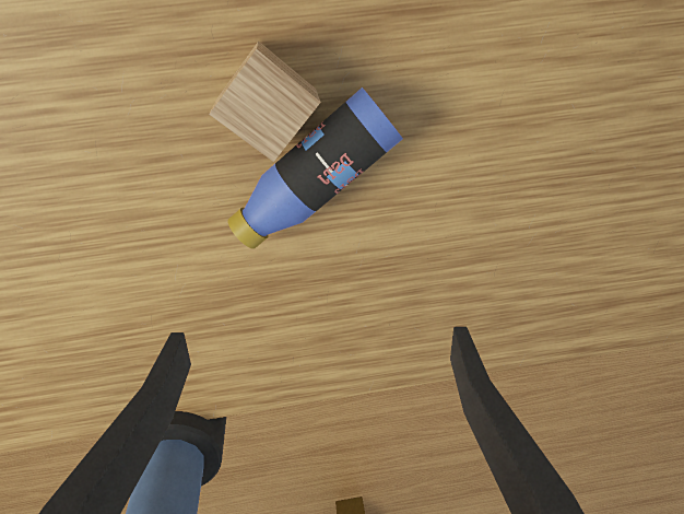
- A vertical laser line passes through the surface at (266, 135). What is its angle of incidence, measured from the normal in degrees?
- About 0°
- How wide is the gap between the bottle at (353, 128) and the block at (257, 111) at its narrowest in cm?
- About 0.8 centimetres
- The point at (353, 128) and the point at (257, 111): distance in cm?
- About 6.5 centimetres
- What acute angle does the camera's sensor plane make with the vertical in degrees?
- About 62°
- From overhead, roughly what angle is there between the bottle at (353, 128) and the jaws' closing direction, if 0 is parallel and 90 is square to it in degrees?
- About 39°
